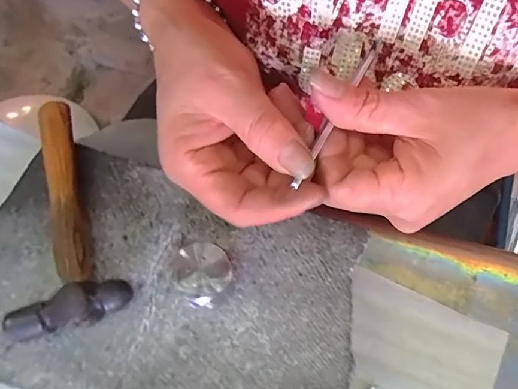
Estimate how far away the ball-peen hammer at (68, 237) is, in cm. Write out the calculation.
Opposite edges: (65, 102), (25, 340)
Actual span parallel to the image plane ≈ 14.6 cm
Span in pixels = sqrt((65 - 25)^2 + (340 - 102)^2) = 241 px
Focal length ≈ 400 px
Distance from the camera = focal length * actual span / span in pixels = 400 * 14.6 / 241 = 24.2 cm
